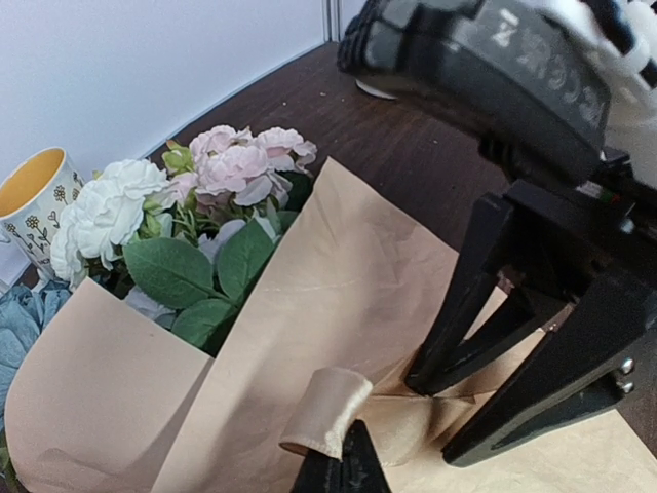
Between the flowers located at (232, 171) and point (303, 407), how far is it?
201 millimeters

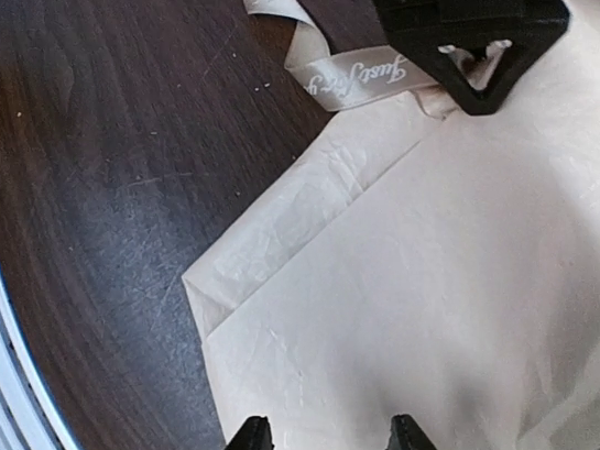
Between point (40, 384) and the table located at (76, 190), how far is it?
114 millimeters

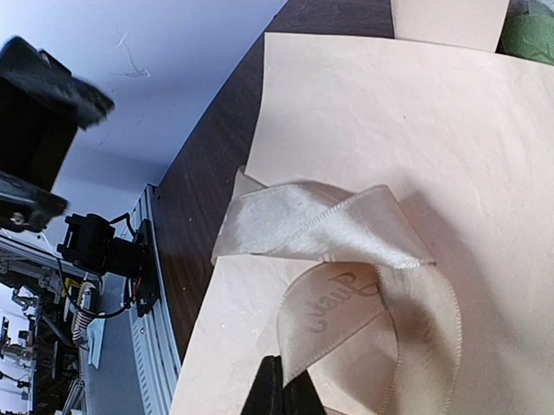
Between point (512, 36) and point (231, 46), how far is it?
556 millimeters

